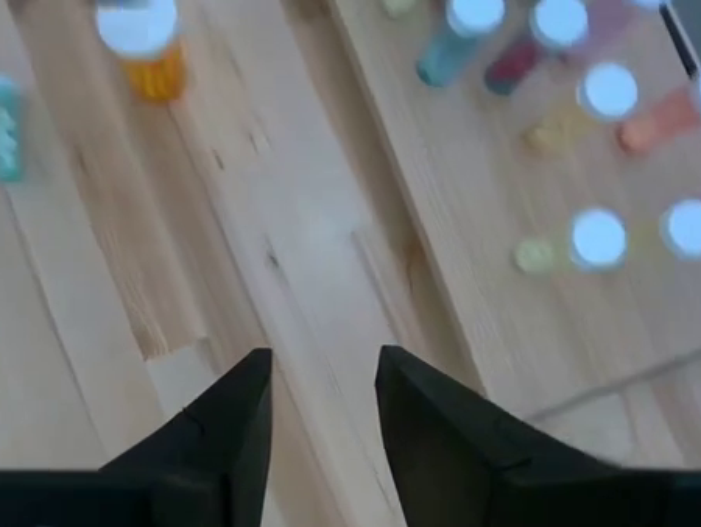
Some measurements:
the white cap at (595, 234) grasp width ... 2.5 cm.
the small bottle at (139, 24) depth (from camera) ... 27.7 cm.
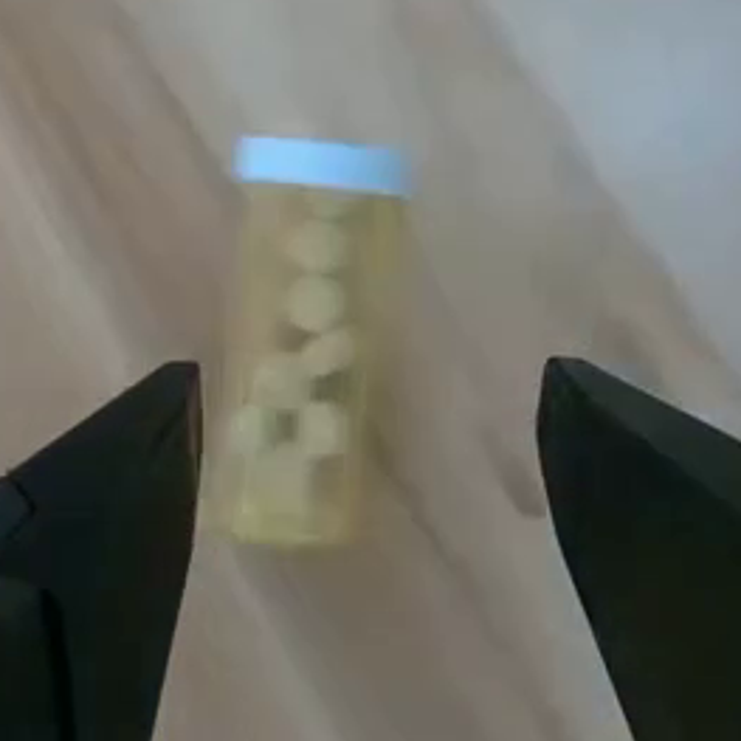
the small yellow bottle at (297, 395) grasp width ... 2.7 cm.
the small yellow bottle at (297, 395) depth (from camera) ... 15.4 cm.
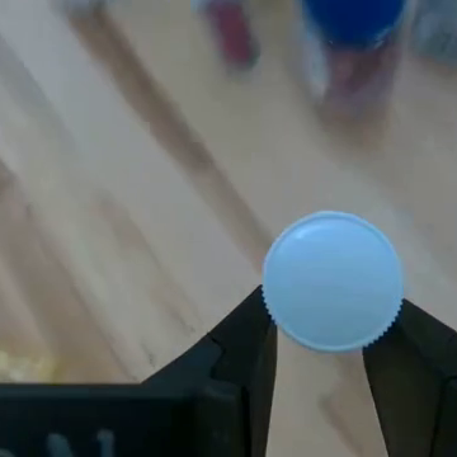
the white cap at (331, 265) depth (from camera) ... 7.6 cm.
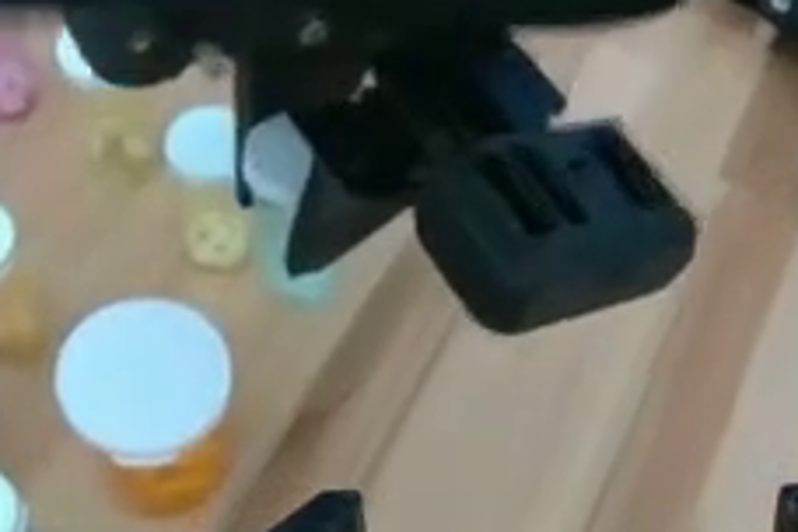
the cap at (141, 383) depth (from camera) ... 29.9 cm.
